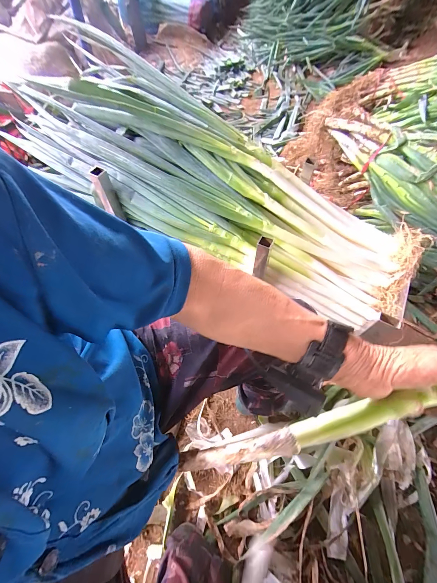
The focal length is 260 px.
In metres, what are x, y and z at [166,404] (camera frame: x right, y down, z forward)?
(-0.076, 0.166, 0.372)

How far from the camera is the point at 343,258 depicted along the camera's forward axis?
0.584 metres

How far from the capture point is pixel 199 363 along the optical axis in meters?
0.373

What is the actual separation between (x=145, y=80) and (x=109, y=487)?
2.554ft

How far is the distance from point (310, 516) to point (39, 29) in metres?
2.219

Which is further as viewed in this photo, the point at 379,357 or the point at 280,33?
the point at 280,33

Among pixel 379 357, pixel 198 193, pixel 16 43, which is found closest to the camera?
pixel 379 357

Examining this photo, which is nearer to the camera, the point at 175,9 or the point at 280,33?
the point at 280,33

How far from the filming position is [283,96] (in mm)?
1362

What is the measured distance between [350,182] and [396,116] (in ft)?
1.314

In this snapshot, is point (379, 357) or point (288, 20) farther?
point (288, 20)

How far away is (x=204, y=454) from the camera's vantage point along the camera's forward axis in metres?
0.353

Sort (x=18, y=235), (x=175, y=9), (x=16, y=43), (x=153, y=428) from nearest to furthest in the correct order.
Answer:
1. (x=18, y=235)
2. (x=153, y=428)
3. (x=16, y=43)
4. (x=175, y=9)

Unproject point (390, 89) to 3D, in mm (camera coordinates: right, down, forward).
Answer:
(707, -826, 1090)

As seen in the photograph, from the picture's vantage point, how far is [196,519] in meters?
0.613

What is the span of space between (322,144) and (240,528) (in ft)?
4.143

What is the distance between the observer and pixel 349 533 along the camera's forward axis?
23.77 inches

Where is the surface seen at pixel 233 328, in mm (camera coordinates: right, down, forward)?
(15, 39, 266)

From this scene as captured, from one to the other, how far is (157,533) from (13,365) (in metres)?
0.694

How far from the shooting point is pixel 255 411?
2.008 feet

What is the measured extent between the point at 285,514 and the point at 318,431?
46.6 cm

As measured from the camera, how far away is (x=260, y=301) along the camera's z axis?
26.1 centimetres

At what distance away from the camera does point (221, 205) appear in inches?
21.90
